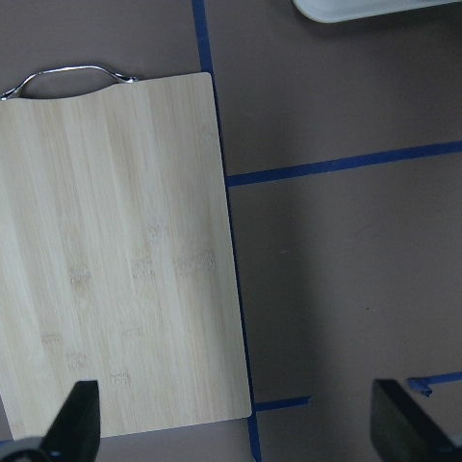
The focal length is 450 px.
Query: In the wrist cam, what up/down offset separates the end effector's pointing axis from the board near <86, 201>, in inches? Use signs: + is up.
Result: 2.4
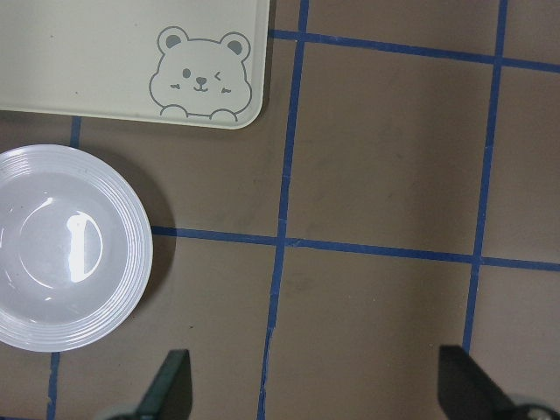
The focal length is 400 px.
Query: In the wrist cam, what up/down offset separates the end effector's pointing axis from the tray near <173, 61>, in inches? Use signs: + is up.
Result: 7.9
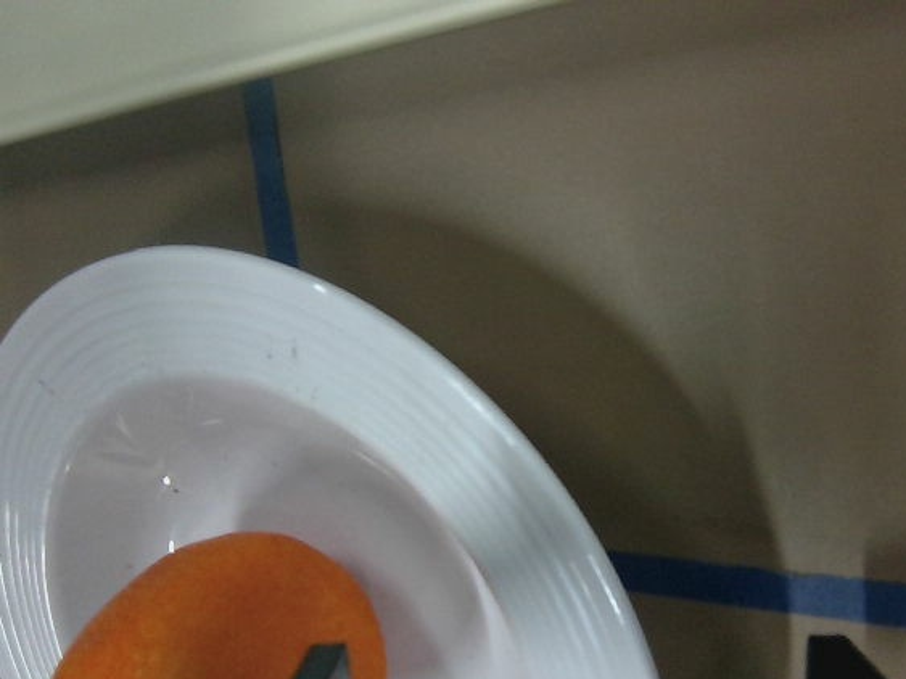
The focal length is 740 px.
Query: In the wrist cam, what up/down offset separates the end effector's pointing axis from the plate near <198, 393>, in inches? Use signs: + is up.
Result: 2.1
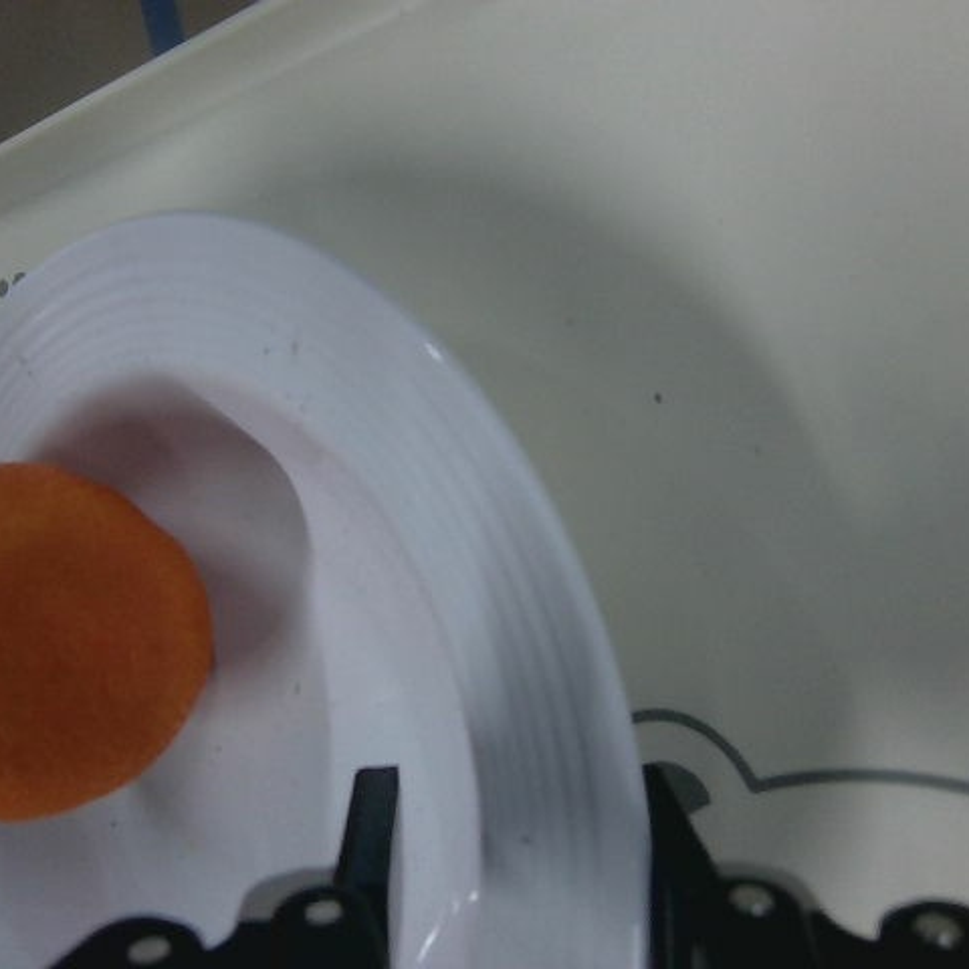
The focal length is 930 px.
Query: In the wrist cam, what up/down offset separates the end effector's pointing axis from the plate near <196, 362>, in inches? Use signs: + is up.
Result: 3.1
